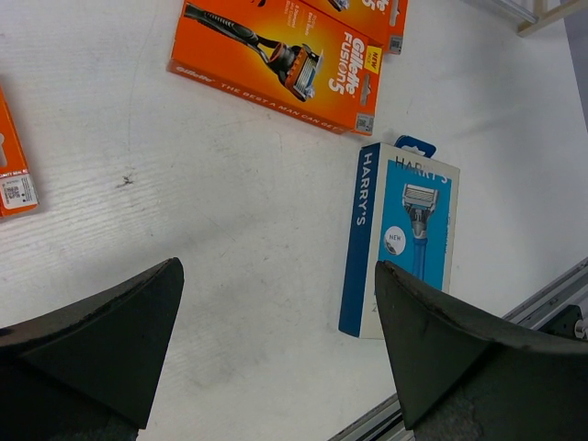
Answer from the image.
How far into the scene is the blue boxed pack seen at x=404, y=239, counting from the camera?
~35.7 cm
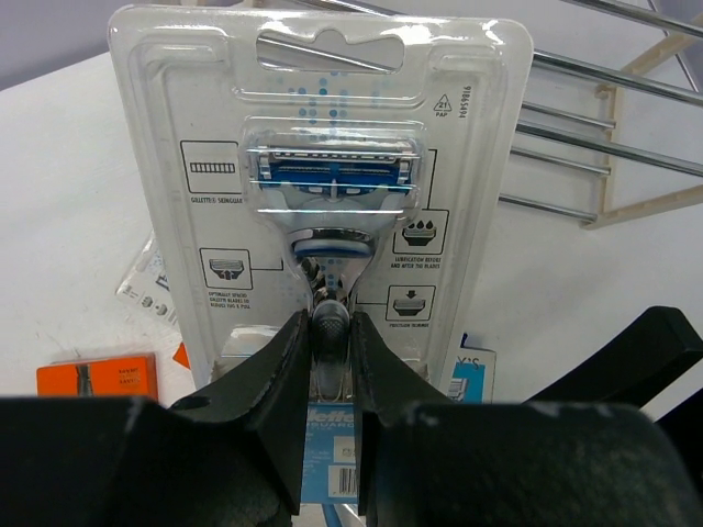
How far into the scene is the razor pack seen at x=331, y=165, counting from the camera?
~11.7 cm
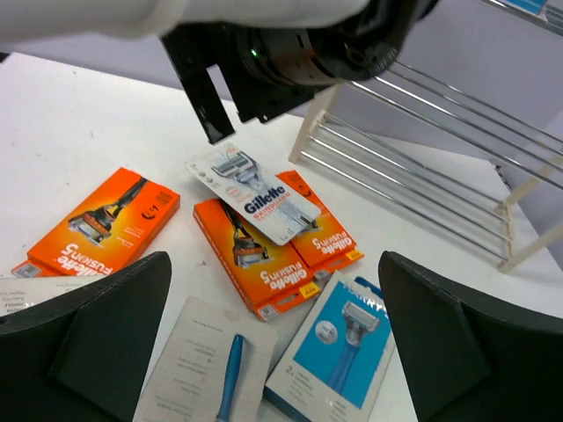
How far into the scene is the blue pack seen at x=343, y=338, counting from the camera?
~42.1 cm
